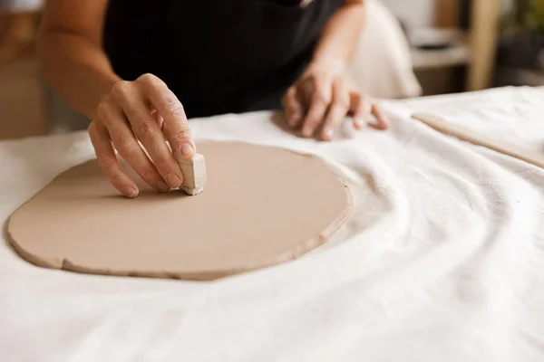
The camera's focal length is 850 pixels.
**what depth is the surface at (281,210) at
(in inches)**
24.4

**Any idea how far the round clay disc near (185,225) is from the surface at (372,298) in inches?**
6.0

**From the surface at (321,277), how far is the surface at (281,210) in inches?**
3.6

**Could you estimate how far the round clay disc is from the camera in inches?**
23.7

